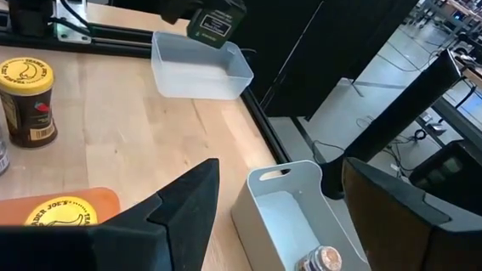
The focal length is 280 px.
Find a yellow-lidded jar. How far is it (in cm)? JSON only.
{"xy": [24, 75], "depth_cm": 28.8}
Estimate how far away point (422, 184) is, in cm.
214.3
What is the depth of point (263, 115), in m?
0.560
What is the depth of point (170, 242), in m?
0.060
